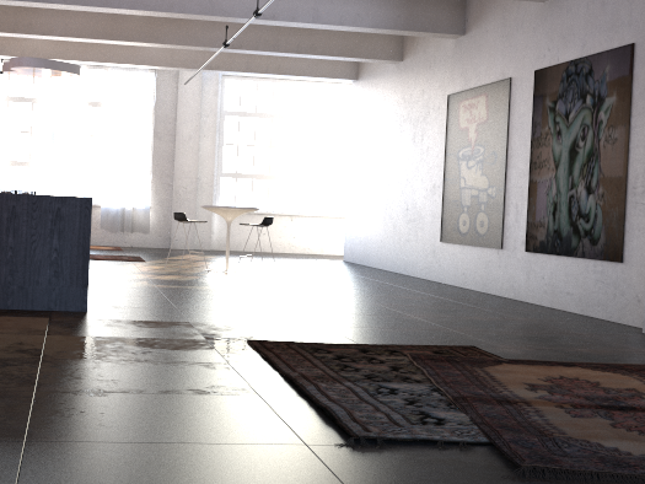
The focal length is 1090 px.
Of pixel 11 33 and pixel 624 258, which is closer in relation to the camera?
pixel 624 258

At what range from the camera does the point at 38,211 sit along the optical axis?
8901 millimetres

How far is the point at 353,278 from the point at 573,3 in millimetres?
5378

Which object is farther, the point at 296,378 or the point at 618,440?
the point at 296,378

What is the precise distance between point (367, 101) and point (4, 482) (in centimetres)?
1692

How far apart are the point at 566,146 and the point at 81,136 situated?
12900 millimetres

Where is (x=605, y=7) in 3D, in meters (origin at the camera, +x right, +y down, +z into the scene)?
(2.86, -2.38, 11.24)

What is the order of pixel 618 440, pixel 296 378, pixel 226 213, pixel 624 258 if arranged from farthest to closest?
pixel 226 213 → pixel 624 258 → pixel 296 378 → pixel 618 440

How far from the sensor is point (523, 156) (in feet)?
42.8

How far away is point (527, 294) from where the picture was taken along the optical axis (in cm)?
1280

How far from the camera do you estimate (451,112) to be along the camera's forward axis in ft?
51.0

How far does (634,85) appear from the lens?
34.8ft

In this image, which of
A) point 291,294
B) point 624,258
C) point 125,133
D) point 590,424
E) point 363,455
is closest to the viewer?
point 363,455

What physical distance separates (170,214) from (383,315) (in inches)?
520

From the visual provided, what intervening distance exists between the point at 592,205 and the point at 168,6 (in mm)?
6246

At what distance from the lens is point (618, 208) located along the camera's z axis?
35.4 ft

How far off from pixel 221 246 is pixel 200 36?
6906mm

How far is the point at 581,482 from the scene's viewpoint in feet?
13.2

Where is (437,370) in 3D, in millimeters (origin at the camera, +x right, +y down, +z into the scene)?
(675, 753, 6464)

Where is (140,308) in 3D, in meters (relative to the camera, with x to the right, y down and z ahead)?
(-1.60, 0.59, 9.52)

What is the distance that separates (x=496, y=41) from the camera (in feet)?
46.0

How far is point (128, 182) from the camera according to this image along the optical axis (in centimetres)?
2242
